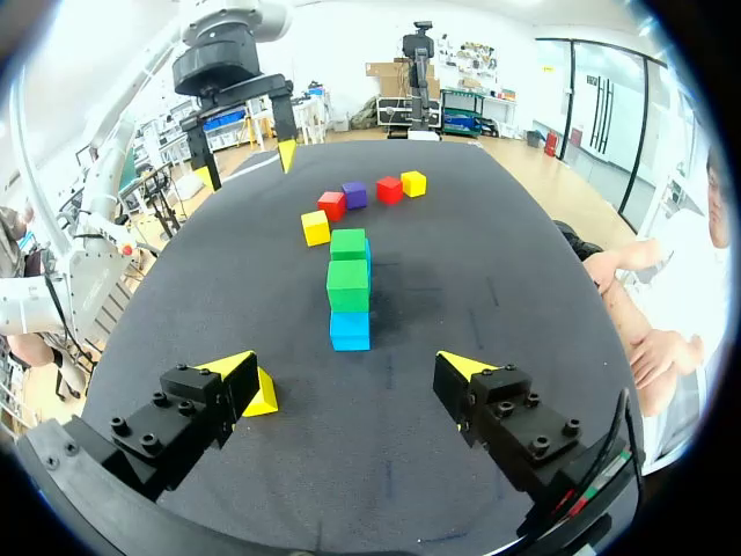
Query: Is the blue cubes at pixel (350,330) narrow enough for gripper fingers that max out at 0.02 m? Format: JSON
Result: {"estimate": false}
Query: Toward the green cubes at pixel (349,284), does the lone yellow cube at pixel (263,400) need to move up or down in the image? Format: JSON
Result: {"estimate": "up"}
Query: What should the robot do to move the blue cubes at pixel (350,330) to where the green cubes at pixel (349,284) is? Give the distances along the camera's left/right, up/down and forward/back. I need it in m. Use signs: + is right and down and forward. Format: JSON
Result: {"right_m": -0.001, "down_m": -0.036, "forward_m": -0.008}
